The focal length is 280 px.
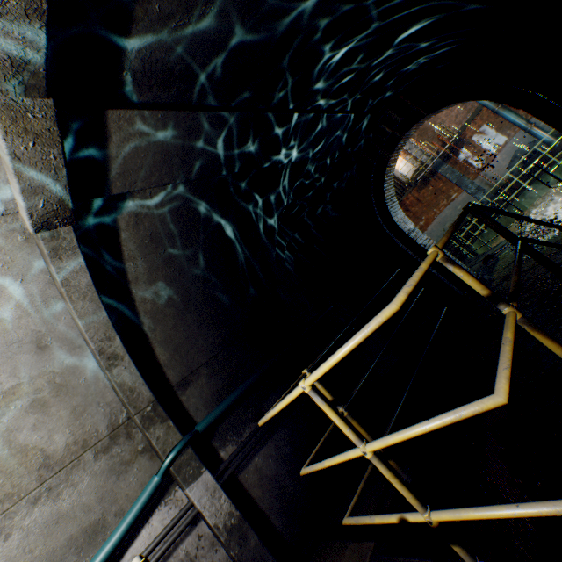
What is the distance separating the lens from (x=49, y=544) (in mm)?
2434

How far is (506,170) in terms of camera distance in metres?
17.0

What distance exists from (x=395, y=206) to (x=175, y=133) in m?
6.70

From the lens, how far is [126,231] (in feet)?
10.5

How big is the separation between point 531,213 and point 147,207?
729 inches

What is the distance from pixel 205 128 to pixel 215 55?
2.22ft

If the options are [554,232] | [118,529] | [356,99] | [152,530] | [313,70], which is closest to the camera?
[118,529]

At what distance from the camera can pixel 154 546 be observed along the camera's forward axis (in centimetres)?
262

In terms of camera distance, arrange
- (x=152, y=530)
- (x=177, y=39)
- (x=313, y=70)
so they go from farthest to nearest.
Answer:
(x=313, y=70)
(x=152, y=530)
(x=177, y=39)

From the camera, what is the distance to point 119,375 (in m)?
3.06

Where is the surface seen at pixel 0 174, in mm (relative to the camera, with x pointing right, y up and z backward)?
(-2012, 765, -2016)

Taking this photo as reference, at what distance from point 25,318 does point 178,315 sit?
1.56 meters

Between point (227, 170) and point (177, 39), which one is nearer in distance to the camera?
point (177, 39)

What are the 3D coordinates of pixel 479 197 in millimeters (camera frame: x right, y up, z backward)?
(12486, 5288, -17719)

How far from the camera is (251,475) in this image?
11.0 ft

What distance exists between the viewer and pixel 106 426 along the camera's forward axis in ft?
9.91

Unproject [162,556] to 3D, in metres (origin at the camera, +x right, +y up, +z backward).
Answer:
(-1.12, -2.61, -2.67)

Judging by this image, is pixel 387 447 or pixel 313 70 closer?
pixel 387 447

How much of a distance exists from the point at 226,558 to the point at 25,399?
2.52m

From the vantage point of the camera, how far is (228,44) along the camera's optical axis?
2469 millimetres

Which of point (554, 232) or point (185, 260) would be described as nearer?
point (185, 260)

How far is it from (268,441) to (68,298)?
285 centimetres

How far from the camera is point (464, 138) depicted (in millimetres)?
17594
